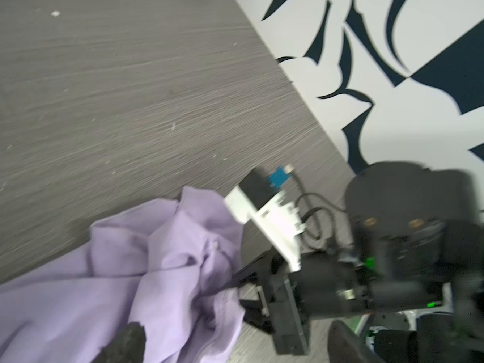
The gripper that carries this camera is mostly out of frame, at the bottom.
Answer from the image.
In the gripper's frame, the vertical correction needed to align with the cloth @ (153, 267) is 7.8 cm down.
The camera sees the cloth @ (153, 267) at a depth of 24.4 cm.
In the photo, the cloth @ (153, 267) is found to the left of the gripper.
